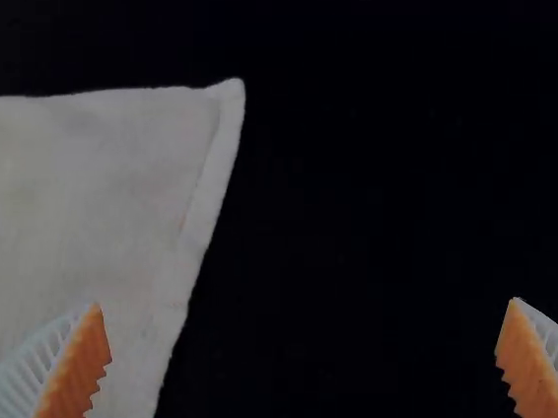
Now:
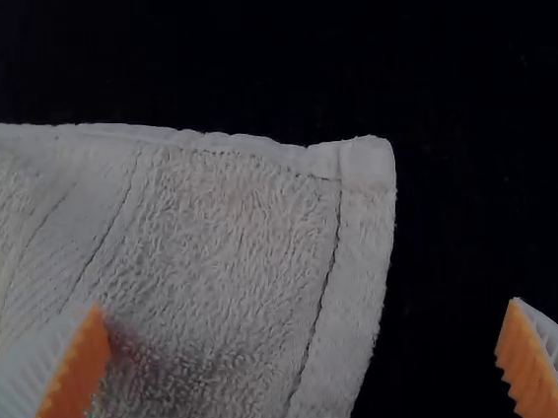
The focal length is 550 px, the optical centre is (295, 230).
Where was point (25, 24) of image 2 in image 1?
[42, 45]
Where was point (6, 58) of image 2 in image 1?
[32, 65]
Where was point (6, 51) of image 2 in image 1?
[31, 61]
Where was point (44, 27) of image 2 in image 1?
[57, 46]
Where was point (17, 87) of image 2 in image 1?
[44, 79]
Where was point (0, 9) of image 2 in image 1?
[20, 37]
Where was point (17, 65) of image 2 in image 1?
[41, 68]
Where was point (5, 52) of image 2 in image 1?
[31, 62]
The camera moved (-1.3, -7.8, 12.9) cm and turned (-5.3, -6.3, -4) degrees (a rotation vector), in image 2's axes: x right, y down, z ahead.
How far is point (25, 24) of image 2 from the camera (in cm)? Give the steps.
Same point in image 1: (42, 45)
Lens distortion: too large to triangulate
Estimated depth ≈ 18.9 cm
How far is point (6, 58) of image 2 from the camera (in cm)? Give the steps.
Same point in image 1: (32, 65)
Lens distortion: too large to triangulate
Estimated depth ≈ 18.2 cm
